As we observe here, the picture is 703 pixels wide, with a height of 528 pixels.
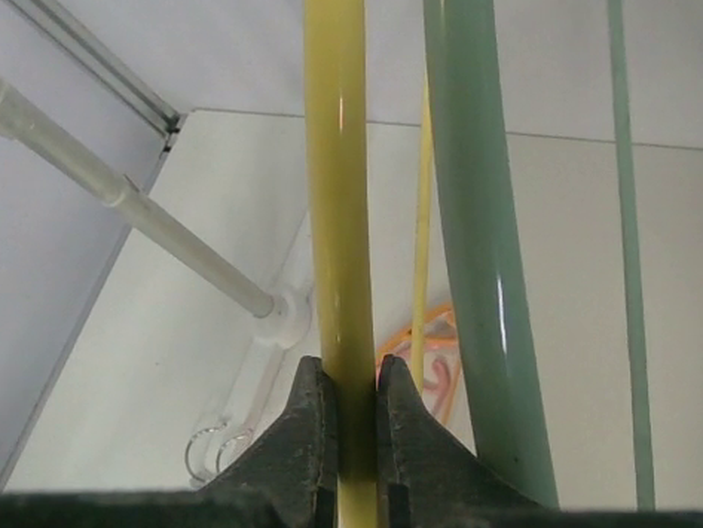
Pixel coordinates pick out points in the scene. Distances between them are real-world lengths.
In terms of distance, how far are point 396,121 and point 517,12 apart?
0.226 meters

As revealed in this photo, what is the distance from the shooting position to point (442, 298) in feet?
1.915

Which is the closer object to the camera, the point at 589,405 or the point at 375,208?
the point at 589,405

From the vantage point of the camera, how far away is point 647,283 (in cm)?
51.0

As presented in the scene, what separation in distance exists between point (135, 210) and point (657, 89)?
15.87 inches

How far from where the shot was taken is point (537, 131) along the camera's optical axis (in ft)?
2.000

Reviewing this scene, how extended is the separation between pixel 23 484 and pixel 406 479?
0.776m

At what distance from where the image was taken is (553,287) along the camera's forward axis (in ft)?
1.780

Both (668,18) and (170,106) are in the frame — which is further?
(170,106)

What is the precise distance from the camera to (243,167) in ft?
2.545

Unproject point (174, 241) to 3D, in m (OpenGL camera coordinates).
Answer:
(-0.134, 0.017, -0.493)

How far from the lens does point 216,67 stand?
742 millimetres

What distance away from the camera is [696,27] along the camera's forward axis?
431 millimetres

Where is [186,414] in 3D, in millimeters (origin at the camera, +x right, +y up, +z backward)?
(-169, -155, -659)

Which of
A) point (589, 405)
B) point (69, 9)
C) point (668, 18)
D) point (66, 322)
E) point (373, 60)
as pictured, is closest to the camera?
point (668, 18)

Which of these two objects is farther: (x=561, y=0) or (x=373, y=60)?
(x=373, y=60)

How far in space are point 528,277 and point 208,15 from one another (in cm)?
40.2

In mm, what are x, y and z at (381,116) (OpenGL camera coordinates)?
(33, 157, -693)

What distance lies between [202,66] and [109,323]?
31.9 centimetres

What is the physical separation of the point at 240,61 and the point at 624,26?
0.405 meters

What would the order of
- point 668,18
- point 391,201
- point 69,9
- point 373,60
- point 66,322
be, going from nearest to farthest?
point 668,18
point 373,60
point 391,201
point 69,9
point 66,322

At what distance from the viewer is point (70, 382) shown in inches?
29.57

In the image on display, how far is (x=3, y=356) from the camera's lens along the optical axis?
2.578 feet
